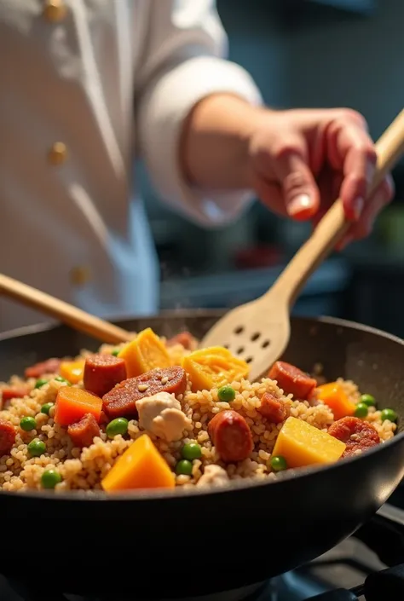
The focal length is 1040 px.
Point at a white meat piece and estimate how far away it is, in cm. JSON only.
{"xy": [162, 416], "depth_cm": 48.3}
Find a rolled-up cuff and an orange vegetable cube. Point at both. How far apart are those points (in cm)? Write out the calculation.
Rolled-up cuff: at (169, 130), depth: about 79.1 cm
Orange vegetable cube: at (139, 469), depth: about 46.1 cm
Offset across the image: about 20.4 cm
Depth offset = 79.1 - 46.1 = 33.0 cm
Total distance = sqrt(offset across the image^2 + depth offset^2) = sqrt(20.4^2 + 33.0^2) = 38.8 cm
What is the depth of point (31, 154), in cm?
75.4
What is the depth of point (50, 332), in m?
0.680
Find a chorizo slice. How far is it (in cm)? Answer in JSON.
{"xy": [142, 390], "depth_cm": 51.7}
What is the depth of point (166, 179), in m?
0.824
